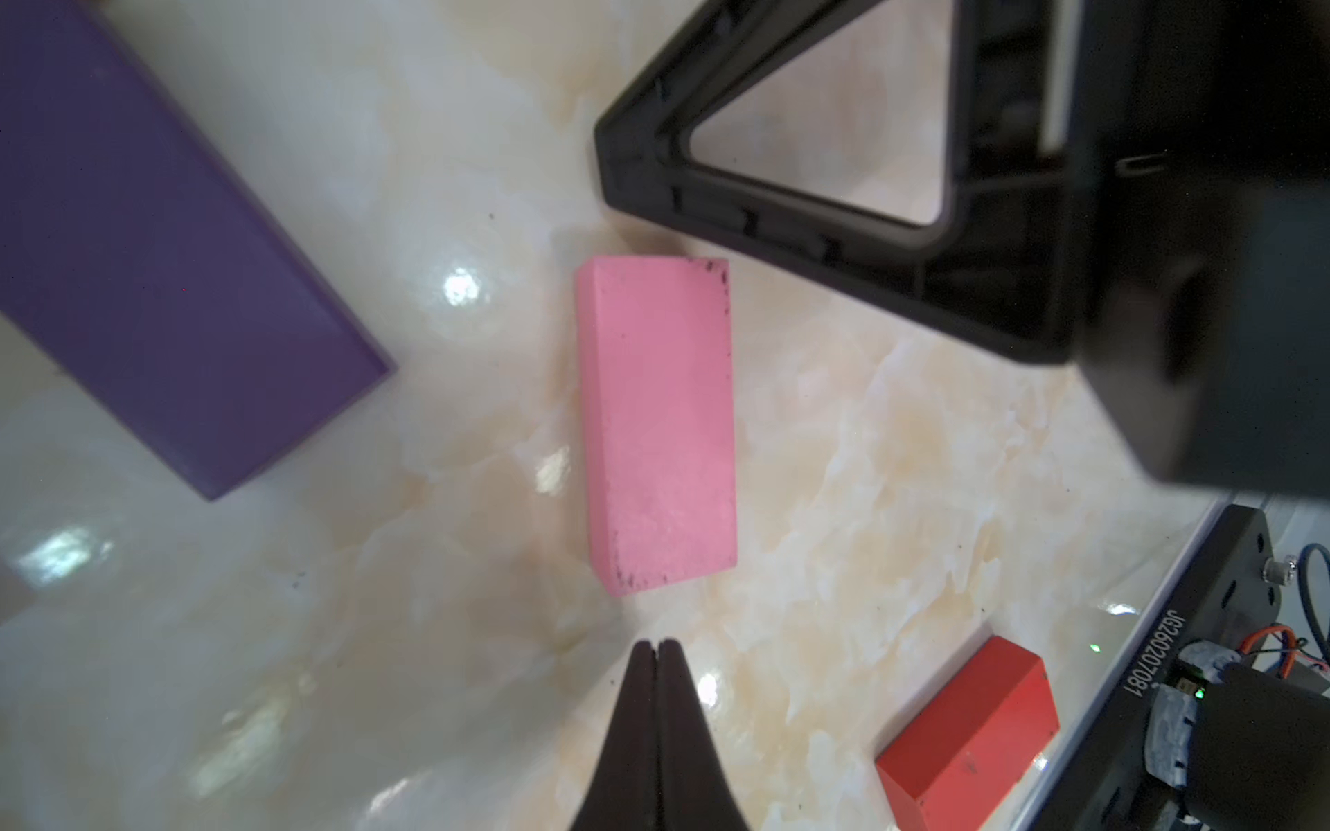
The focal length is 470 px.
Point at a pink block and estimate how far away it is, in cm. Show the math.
Position in the image: (657, 425)
Edges: (652, 256), (662, 585)
Size in the image = sqrt((662 - 652)**2 + (585 - 256)**2) = 329 px
Actual size ~ 6.0 cm
Distance = focal length * actual size / size in the image = 470 * 6.0 / 329 = 8.6 cm
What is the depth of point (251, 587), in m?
0.078
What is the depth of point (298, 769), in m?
0.083
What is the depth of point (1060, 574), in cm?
17.2
